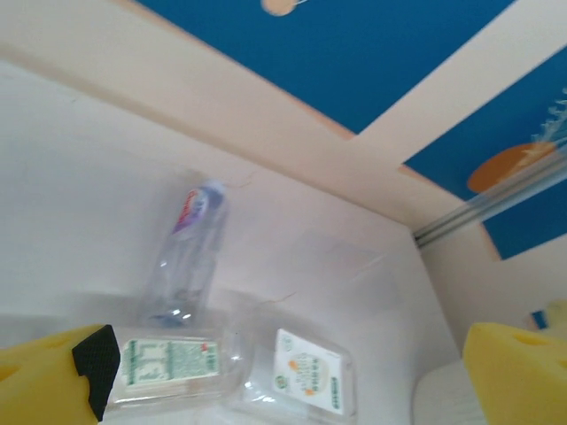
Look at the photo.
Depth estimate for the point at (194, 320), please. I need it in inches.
13 in
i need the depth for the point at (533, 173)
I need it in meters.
0.69 m
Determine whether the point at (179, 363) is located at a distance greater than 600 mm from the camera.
No
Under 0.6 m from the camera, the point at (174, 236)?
Yes
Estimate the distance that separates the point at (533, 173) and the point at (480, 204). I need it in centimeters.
11 cm
